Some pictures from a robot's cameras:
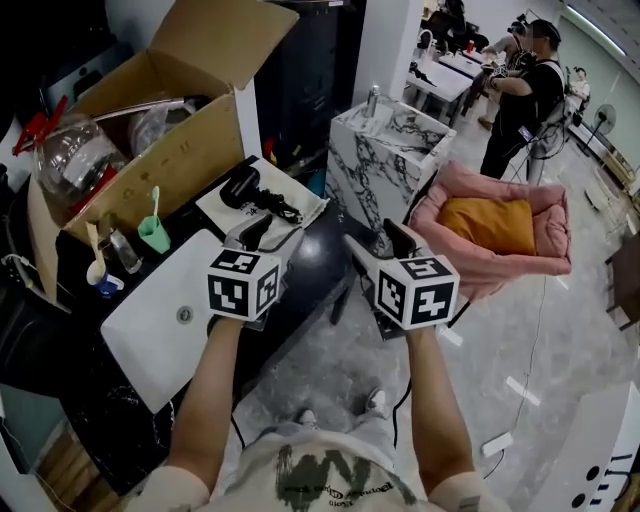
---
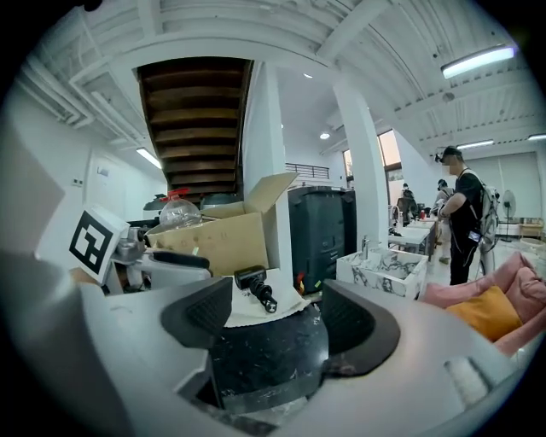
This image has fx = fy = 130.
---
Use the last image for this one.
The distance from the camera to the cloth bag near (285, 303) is 32.3 cm.
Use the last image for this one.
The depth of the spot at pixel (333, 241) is 105.4 cm.
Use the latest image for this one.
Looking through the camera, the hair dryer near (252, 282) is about 40.7 cm away.
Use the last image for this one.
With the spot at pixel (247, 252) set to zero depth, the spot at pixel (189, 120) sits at 66.7 cm.
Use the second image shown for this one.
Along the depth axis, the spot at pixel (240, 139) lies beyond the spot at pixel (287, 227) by 85.8 cm.
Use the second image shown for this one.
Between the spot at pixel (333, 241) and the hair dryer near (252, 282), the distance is 87.0 cm.
